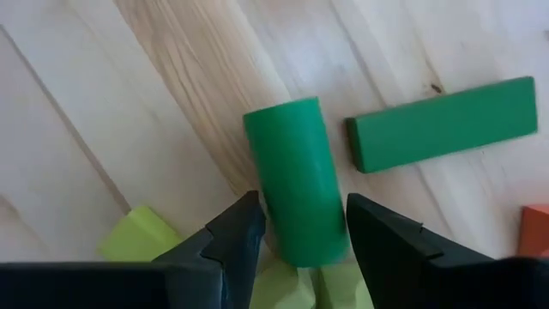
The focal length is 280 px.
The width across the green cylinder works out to 1in.
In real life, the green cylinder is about 2in long.
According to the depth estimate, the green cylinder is 4in from the camera.
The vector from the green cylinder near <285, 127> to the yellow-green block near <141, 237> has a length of 3in.
